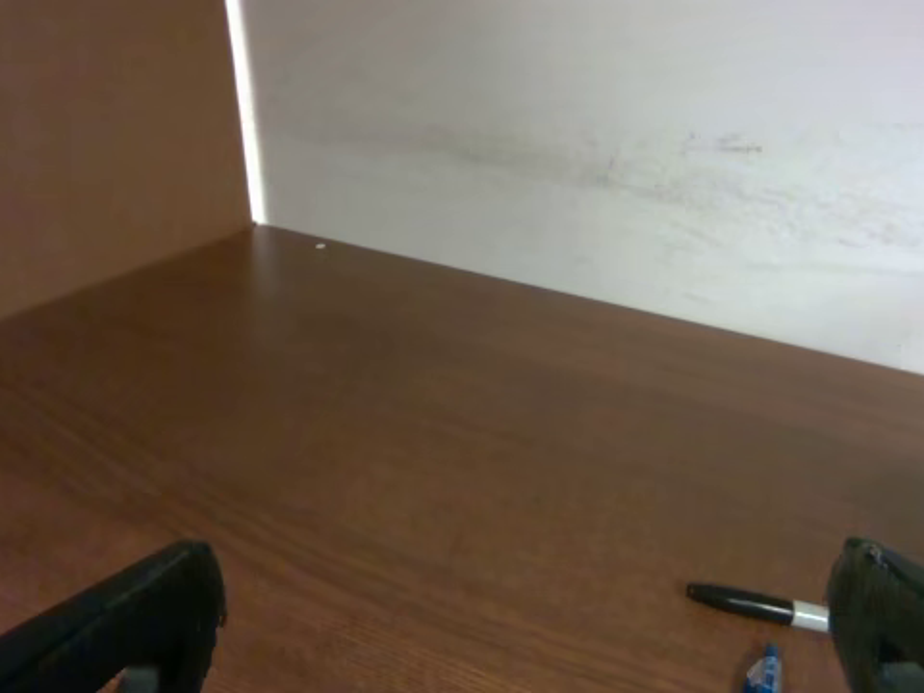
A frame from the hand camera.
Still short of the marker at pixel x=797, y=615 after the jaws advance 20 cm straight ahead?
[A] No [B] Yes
A
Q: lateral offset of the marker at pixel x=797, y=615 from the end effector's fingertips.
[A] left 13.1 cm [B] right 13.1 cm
B
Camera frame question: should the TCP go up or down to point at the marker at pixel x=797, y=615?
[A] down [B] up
A
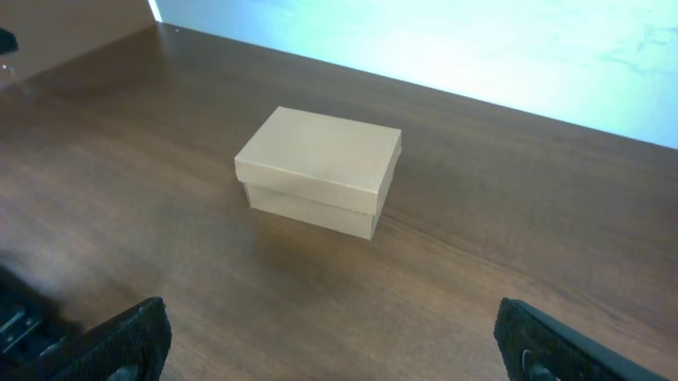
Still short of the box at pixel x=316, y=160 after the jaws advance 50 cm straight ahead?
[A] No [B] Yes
A
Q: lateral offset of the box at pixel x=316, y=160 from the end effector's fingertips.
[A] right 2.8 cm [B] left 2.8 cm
B
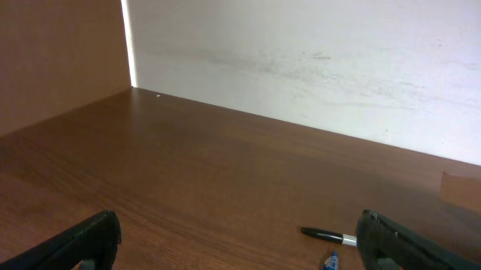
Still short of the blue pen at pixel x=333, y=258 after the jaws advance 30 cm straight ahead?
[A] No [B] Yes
A
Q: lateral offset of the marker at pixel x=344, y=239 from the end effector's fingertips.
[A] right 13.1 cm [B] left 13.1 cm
A
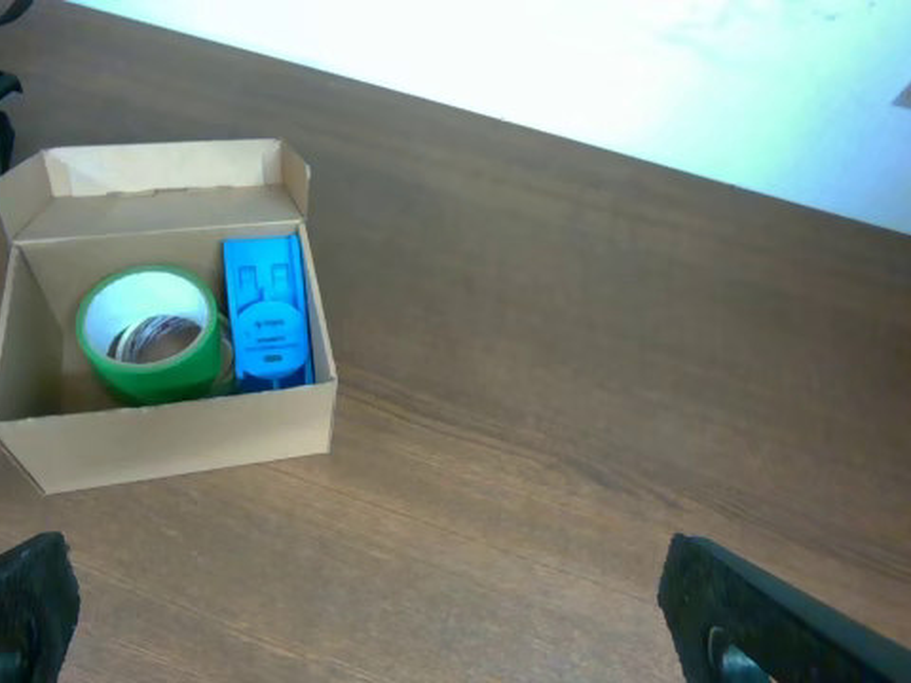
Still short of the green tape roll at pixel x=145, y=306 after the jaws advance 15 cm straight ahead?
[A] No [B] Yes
B
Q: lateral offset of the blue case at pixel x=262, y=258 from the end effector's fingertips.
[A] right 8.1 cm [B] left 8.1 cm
B
